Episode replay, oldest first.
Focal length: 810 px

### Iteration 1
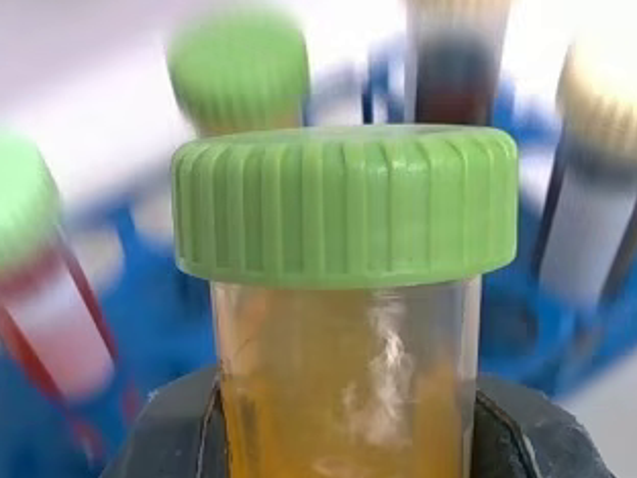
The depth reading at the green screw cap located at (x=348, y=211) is 7 cm.

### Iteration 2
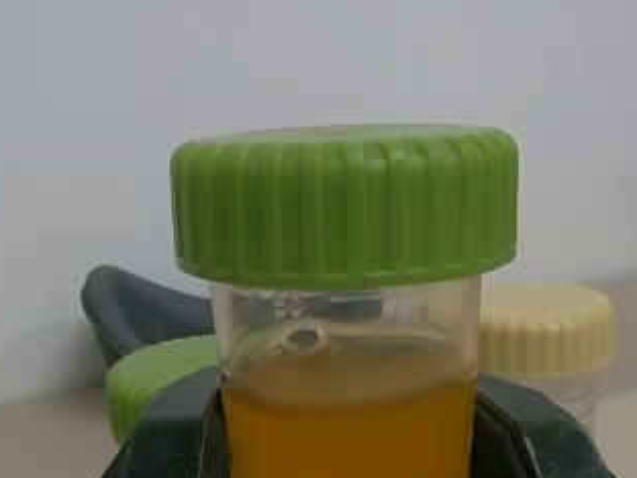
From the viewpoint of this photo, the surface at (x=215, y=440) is 8 cm away.
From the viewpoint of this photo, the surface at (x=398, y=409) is 8 cm away.
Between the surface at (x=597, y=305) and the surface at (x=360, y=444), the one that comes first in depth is the surface at (x=360, y=444).
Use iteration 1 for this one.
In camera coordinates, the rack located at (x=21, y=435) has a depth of 21 cm.
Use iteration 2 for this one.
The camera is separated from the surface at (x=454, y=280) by 8 cm.
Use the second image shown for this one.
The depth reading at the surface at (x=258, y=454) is 8 cm.
